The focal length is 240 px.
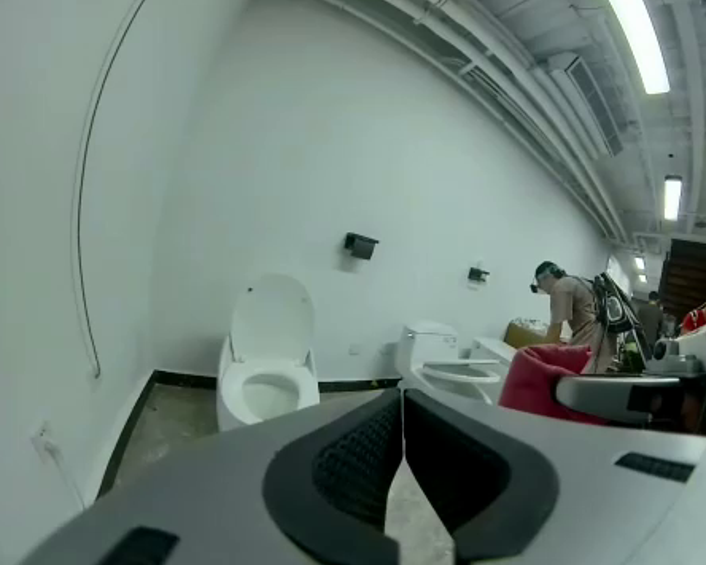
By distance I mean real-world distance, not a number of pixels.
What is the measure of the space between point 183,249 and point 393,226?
1185 millimetres

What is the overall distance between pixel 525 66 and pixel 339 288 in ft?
6.556

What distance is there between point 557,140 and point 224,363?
2858mm

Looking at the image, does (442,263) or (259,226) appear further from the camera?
(442,263)

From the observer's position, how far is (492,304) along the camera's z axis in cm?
196.0

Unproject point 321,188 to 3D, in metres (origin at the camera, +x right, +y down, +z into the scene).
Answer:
(-0.182, -0.518, 1.295)

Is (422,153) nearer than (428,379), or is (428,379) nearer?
(428,379)

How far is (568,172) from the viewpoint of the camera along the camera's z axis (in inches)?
75.78

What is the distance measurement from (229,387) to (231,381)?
37mm

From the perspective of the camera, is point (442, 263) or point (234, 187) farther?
point (442, 263)

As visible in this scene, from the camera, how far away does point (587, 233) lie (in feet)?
8.429

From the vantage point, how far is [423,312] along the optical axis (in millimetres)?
1697

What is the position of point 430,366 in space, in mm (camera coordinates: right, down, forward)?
(417, 478, 1254)

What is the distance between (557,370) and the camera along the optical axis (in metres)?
0.145

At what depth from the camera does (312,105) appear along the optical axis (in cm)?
117.0

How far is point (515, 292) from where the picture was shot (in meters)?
2.065

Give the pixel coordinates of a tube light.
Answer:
(620, 0)

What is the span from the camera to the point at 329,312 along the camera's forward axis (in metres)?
1.452
